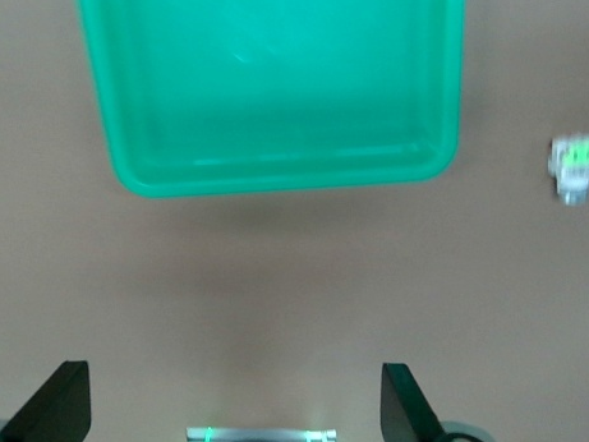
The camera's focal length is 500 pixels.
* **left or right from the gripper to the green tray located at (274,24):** right
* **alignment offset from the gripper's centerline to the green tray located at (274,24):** 1.5 cm to the right / 18.6 cm up
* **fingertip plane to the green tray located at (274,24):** 31.3 cm
